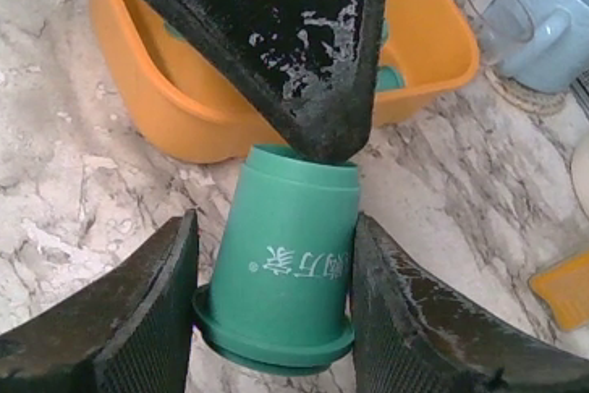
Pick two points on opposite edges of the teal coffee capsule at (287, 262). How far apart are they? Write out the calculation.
Real size ≈ 4.2 cm
Opposite edges: (261, 371), (312, 162)
Size in pixels = √((312 − 261)² + (371 − 162)²) = 215 px
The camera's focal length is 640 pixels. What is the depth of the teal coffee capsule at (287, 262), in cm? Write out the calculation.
Depth = focal length × real size / size in pixels = 640 × 4.2 / 215 = 12.5 cm
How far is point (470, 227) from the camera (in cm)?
43.4
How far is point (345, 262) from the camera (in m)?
0.130
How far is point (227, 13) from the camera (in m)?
0.112
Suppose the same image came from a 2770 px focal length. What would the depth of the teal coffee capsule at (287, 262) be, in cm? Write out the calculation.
Depth = focal length × real size / size in pixels = 2770 × 4.2 / 215 = 54.1 cm
